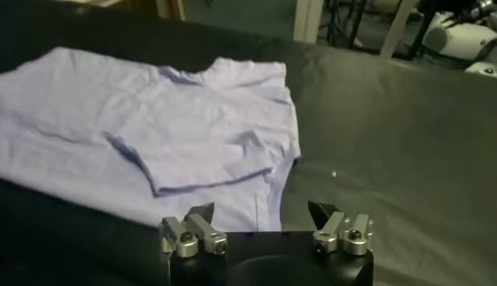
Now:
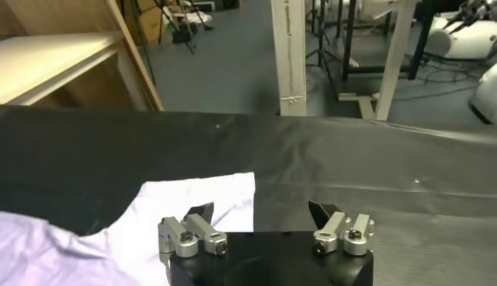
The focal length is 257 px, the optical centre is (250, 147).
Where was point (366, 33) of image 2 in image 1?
[374, 19]
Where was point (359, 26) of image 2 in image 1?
[370, 10]
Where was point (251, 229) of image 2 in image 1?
[284, 87]
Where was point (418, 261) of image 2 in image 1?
[368, 107]
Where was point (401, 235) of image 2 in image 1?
[364, 98]
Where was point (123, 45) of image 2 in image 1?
out of view
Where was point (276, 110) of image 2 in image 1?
hidden
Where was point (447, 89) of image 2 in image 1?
hidden
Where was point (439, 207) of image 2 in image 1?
[386, 92]
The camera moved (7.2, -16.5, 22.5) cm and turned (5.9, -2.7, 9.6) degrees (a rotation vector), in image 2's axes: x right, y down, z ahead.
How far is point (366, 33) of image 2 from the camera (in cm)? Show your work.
Match in image 1: (374, 19)
Lens distortion: small
With the camera's turn undone = (374, 19) rotated by (-5.9, 2.7, -9.6) degrees = (362, 29)
Disparity in x = 362 - 366 = -4 px, too small to triangulate
Estimated depth ~ 277.0 cm
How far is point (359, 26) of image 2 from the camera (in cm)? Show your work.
Match in image 1: (370, 10)
Lens distortion: small
With the camera's turn undone = (370, 10) rotated by (-5.9, 2.7, -9.6) degrees = (357, 22)
Disparity in y = 22 - 26 = -4 px, too small to triangulate
Estimated depth ~ 291.6 cm
